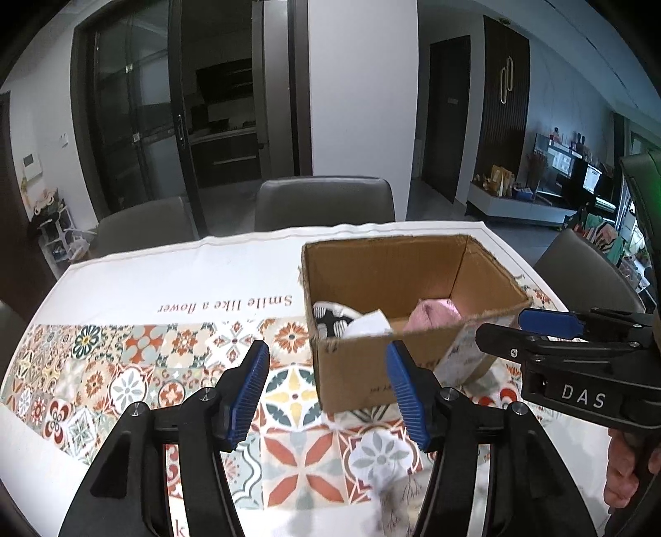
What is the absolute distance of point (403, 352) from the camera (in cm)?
10.3

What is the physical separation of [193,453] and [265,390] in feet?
0.91

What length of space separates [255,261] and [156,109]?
1.44 m

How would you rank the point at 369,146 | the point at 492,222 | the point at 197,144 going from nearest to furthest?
the point at 369,146, the point at 492,222, the point at 197,144

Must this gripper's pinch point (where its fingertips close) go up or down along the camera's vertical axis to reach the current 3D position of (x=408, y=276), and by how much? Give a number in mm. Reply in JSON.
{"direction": "up", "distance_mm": 41}

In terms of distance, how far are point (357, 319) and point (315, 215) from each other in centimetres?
41.8

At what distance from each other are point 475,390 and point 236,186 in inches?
128.69

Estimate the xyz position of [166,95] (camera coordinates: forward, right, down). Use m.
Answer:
(0.968, -0.951, -1.096)

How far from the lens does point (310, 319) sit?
7.97 inches

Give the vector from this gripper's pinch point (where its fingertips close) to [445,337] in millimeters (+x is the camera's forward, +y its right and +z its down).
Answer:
(70, 102, 14)

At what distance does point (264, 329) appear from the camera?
38.5cm

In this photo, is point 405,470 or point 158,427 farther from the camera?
point 405,470

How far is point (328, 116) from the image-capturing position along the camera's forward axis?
1.12 meters

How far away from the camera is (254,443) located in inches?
9.70

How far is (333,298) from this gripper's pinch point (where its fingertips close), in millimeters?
215

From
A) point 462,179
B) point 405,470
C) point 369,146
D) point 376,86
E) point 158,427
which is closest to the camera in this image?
point 158,427

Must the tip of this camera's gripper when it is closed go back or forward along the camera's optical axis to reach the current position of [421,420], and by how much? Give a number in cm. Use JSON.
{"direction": "back", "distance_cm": 6.2}

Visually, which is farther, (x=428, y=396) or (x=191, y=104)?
(x=191, y=104)

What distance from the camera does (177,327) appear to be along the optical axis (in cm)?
38.2

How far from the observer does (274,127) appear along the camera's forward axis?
1.27 metres

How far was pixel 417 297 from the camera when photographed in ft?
1.21

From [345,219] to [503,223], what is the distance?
2.36 m

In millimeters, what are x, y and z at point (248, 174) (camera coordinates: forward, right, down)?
(2988, -1034, -1384)

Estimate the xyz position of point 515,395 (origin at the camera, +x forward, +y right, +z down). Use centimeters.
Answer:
(26.7, 27.5, 16.7)

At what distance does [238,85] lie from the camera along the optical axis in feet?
7.91

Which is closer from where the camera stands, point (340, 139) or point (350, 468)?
point (350, 468)

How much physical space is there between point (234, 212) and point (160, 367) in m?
2.30
